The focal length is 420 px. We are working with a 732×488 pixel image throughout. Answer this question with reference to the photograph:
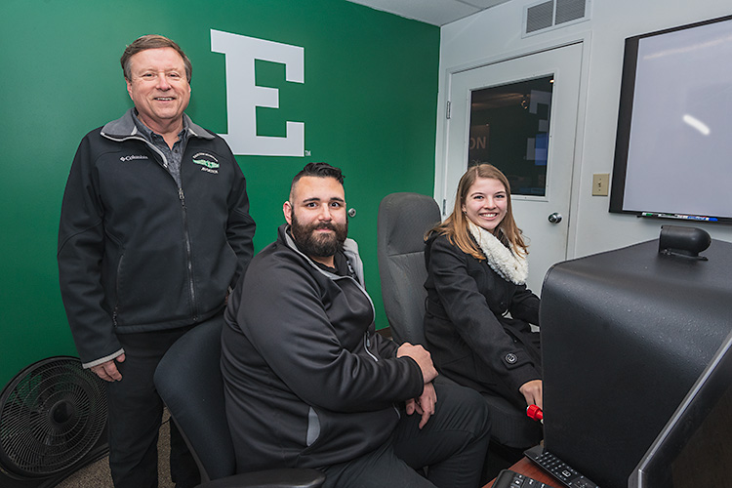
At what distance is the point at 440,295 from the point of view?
162cm

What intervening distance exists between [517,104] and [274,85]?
5.37ft

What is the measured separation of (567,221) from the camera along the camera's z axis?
105 inches

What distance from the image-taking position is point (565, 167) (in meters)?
2.64

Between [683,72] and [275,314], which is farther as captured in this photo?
[683,72]

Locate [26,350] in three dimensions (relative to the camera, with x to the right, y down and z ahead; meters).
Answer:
(-1.58, 0.50, 1.96)

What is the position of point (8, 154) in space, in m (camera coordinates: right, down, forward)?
(-1.58, -0.39, 1.86)

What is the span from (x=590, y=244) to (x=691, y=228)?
2057 mm

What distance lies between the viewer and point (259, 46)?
2.49 metres

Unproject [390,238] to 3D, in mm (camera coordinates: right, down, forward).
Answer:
(104, -22, 1760)

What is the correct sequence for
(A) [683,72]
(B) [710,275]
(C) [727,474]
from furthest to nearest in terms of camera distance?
(A) [683,72] > (B) [710,275] > (C) [727,474]

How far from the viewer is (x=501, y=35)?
293cm

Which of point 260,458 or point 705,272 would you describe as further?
point 260,458

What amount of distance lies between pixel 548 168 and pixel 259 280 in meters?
2.27

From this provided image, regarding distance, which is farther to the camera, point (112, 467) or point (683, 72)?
point (683, 72)

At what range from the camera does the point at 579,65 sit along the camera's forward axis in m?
2.53

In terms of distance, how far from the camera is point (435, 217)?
76.7 inches

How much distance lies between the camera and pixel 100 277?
1.48m

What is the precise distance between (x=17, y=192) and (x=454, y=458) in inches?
84.1

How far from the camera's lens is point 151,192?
146 cm

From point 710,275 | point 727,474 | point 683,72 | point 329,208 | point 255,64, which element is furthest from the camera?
point 255,64

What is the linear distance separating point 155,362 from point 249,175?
134 centimetres

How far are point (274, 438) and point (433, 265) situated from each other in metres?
0.88
